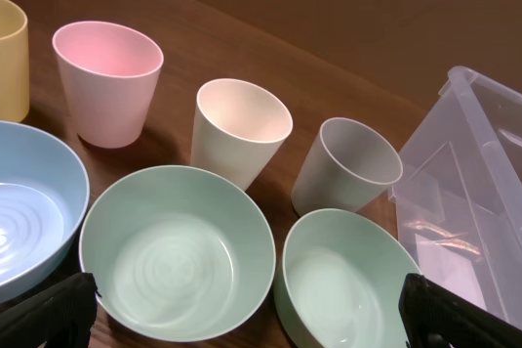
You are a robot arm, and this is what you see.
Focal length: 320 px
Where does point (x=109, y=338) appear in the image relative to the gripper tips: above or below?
below
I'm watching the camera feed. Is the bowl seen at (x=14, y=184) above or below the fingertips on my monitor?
above
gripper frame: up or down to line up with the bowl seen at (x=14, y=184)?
down
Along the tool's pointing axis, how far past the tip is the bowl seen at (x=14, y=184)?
about 12.9cm
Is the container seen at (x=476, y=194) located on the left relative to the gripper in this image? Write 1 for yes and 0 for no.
0
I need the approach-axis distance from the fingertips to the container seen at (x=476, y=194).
about 13.6cm
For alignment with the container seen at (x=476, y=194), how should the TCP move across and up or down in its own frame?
17.1cm to the right / 4.4cm down
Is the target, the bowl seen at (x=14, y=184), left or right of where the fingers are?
left
